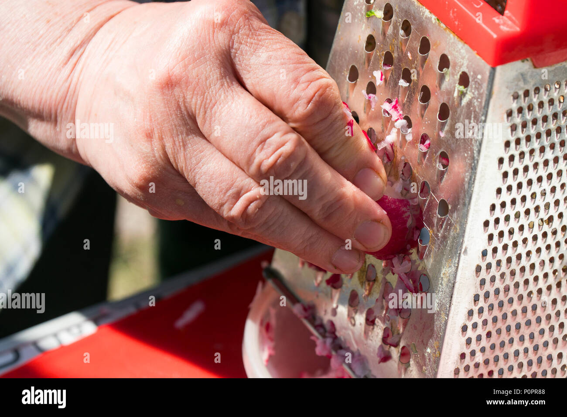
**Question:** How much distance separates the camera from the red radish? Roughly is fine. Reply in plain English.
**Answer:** Depth: 0.31 m.

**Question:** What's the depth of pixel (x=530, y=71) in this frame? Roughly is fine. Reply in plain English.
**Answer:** Roughly 0.27 m from the viewpoint.

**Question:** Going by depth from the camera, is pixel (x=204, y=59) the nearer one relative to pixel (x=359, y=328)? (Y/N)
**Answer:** Y

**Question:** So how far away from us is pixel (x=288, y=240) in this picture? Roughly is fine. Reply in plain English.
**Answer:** Close to 0.32 m.

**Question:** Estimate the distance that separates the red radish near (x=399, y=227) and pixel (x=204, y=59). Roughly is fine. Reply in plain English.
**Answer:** Somewhere around 0.10 m.

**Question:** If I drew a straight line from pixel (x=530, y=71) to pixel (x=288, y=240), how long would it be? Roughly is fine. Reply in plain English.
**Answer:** Approximately 0.11 m.

